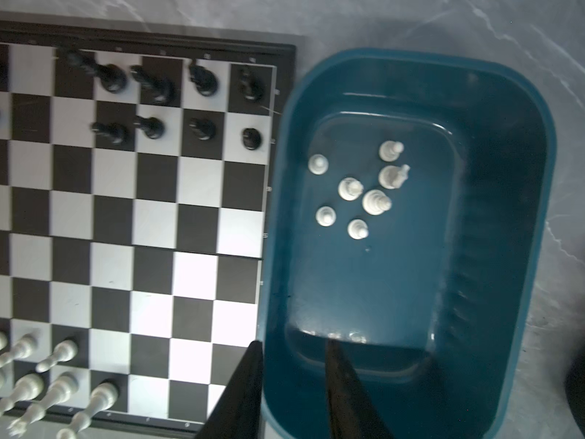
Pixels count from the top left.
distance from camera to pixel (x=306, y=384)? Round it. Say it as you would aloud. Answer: eight inches
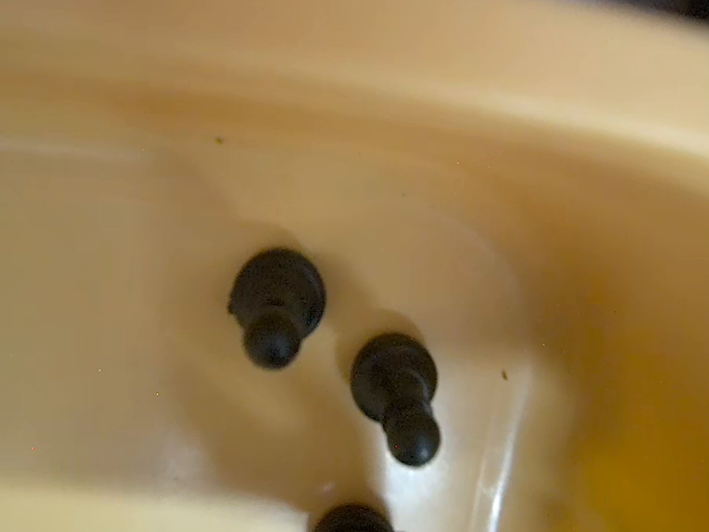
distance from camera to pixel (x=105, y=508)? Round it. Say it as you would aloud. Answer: four inches
